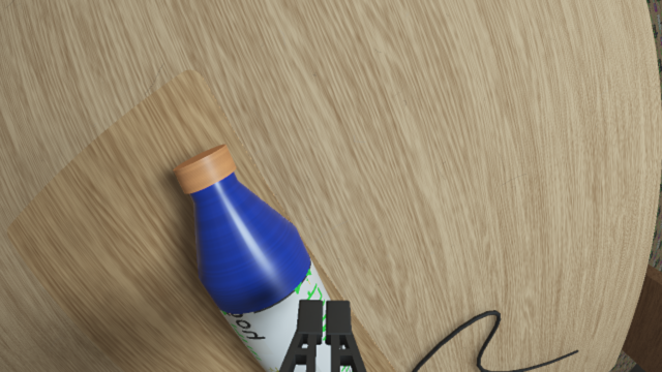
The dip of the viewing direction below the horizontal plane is 70 deg.
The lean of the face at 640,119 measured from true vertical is 90 deg.
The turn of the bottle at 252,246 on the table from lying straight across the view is 70 deg.
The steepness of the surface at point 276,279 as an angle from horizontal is 28 deg.
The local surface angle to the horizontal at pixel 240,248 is 28 deg.
